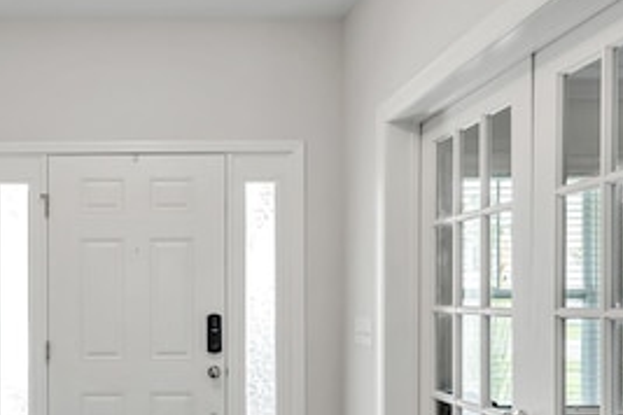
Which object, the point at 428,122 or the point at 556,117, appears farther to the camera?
the point at 428,122

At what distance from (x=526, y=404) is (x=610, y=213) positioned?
640 millimetres

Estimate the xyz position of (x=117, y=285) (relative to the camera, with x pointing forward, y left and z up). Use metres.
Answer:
(3.65, 0.98, -0.39)

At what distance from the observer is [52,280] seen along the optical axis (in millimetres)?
3590

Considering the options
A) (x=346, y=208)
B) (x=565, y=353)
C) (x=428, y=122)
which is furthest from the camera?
(x=346, y=208)

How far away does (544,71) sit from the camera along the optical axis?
231cm

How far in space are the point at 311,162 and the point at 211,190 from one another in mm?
528

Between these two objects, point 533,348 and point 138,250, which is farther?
point 138,250

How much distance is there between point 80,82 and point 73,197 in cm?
57

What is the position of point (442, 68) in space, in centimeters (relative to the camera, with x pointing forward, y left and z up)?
(270, -41, 45)

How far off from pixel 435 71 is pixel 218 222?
145 centimetres

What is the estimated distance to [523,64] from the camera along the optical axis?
243 cm

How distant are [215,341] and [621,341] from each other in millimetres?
2199

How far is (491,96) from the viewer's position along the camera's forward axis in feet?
8.63

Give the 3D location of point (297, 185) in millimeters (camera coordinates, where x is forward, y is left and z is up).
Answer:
(3884, 90, 99)

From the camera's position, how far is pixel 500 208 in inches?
99.3

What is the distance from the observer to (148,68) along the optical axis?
150 inches

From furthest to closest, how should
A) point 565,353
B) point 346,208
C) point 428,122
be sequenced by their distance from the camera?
point 346,208, point 428,122, point 565,353

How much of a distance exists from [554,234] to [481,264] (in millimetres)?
483

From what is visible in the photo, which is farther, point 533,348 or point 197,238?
point 197,238

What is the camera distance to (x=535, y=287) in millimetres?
2248

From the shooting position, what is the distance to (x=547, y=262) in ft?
7.19

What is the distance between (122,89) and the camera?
149 inches
